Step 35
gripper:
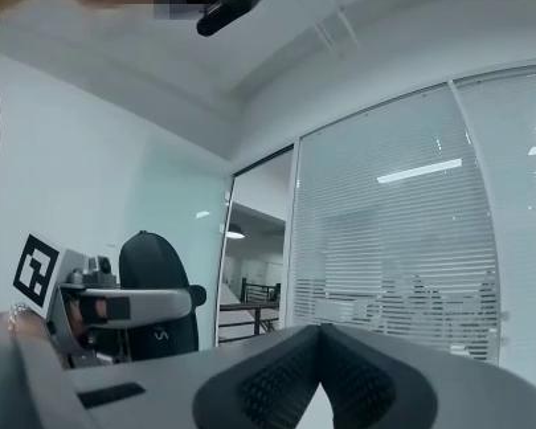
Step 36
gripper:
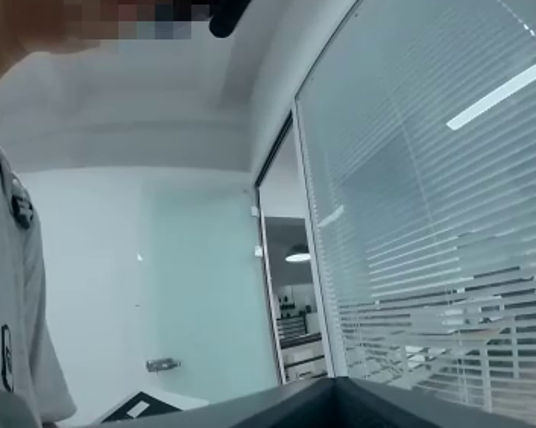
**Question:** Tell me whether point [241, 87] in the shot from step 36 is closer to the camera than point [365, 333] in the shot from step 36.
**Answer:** No

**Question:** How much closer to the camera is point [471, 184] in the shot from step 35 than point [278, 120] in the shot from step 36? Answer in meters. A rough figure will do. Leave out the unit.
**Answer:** 0.8

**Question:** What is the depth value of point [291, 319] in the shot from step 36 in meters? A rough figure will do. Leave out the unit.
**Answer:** 3.4

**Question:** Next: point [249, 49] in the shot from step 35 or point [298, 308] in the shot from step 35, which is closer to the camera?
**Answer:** point [298, 308] in the shot from step 35

